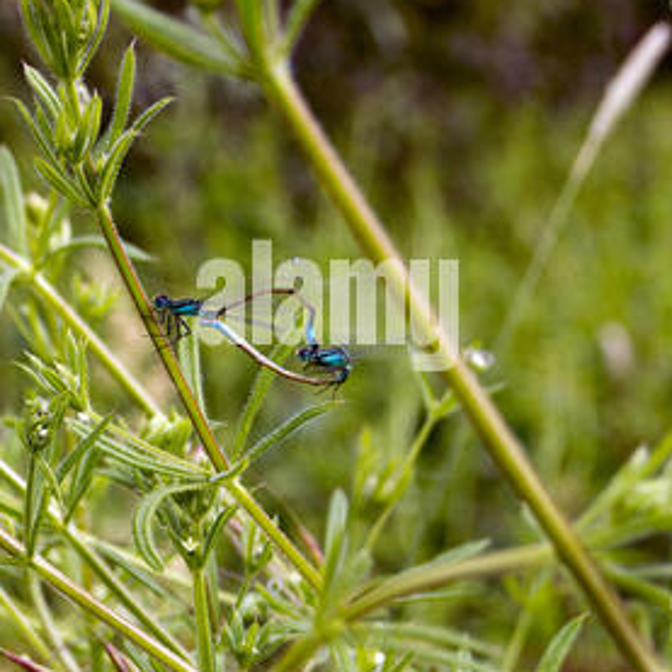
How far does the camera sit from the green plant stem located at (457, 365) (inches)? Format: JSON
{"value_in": 11.3}
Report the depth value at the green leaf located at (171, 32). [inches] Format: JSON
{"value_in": 10.5}
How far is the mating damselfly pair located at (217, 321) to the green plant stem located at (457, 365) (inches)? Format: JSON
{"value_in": 2.2}
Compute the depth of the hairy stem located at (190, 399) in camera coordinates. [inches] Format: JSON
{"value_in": 11.2}
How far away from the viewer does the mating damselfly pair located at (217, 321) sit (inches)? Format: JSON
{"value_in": 12.5}
